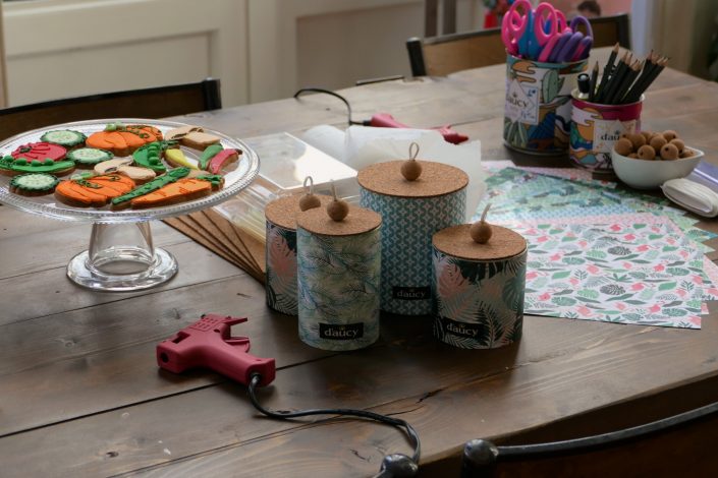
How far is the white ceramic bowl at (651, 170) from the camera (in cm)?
235.6
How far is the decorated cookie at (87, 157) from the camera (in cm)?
216.9
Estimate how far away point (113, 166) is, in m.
2.143
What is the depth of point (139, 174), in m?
2.118
